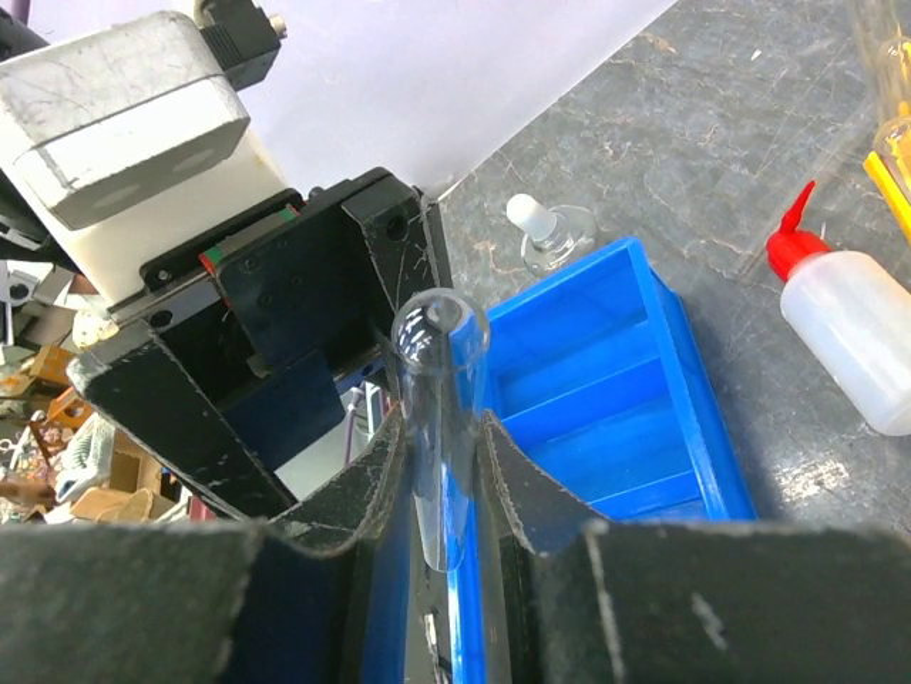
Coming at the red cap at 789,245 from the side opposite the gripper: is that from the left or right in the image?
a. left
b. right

b. right

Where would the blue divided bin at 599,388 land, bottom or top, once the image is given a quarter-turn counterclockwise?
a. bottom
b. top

b. top

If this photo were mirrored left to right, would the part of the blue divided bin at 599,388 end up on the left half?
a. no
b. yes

b. yes

